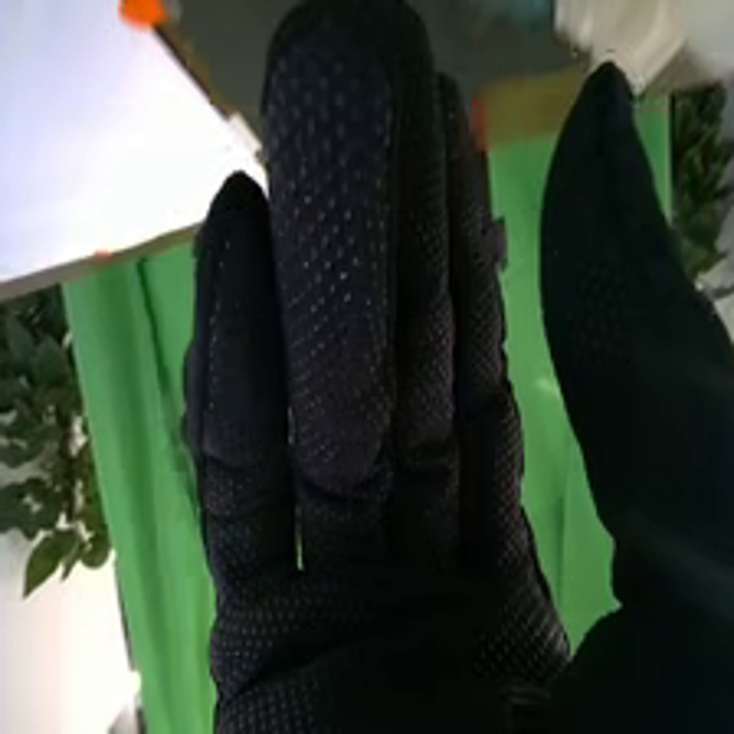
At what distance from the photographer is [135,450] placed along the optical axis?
1.24 metres

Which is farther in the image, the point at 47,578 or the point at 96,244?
the point at 47,578

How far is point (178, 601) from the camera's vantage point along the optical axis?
4.153ft

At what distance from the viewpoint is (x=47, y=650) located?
251.0 centimetres

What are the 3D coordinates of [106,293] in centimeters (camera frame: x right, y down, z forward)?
(-85.2, -13.0, 118.3)

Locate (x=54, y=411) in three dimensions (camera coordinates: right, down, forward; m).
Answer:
(-2.089, 0.173, 2.421)

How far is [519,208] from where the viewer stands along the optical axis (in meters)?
1.12

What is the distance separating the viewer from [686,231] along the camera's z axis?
2288mm

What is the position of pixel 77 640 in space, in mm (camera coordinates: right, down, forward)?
(-2149, 1136, 2685)

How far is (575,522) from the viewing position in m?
1.15

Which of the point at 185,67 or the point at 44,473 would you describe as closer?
the point at 185,67

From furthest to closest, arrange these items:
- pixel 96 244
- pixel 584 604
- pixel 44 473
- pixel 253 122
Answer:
pixel 44 473 > pixel 584 604 > pixel 96 244 > pixel 253 122

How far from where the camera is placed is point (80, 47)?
0.397 feet

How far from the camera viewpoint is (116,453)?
1218 millimetres

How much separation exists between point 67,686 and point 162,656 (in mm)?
2116

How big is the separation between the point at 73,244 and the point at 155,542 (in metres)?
1.18

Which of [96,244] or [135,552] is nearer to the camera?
[96,244]

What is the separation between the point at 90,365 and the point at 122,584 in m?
0.43

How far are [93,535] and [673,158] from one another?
13.405 ft

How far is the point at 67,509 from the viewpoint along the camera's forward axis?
2.50 meters

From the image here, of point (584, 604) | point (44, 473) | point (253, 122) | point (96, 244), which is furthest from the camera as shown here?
point (44, 473)

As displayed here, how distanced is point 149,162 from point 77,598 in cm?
336.5

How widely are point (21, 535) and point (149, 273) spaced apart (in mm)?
2056
